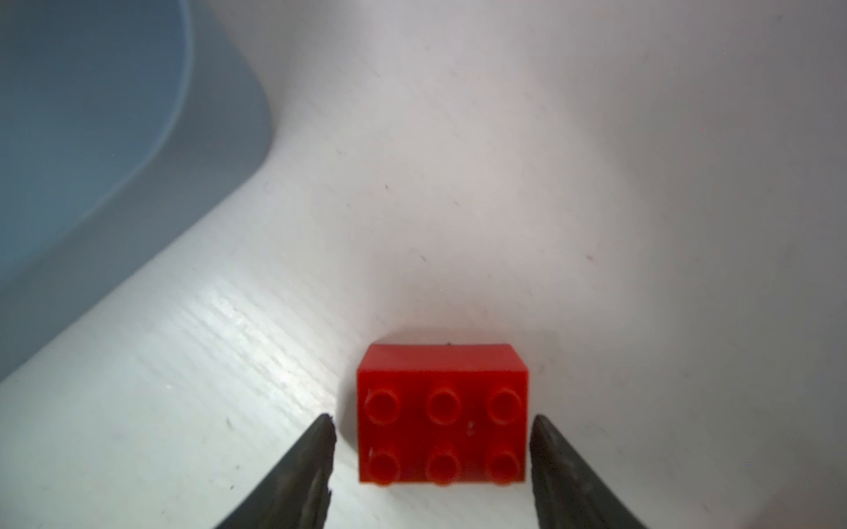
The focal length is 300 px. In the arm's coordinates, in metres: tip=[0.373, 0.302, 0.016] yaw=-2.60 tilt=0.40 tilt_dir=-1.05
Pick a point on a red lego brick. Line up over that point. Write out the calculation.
Red lego brick: pixel (441, 412)
Spot straight below the gripper: (426, 431)
Offset right in the picture ~ 0.003 m
Offset up in the picture ~ 0.015 m
Picture right, in the arm's axes = (cos(yaw), sin(yaw)) = (cos(-2.60), sin(-2.60)) = (-0.857, -0.516)
Picture up, in the arm's axes = (-sin(yaw), cos(yaw)) = (0.516, -0.857)
Move = offset right * picture right + offset up * picture up = 0.003 * (-0.857, -0.516) + 0.015 * (0.516, -0.857) = (0.005, -0.014) m
Goal = tip + move = (0.373, 0.302) + (0.005, -0.014) = (0.378, 0.288) m
Length of the move = sqrt(0.005**2 + (-0.014)**2) = 0.015 m
Already lined up (within 0.02 m)? 0.015 < 0.02, so yes
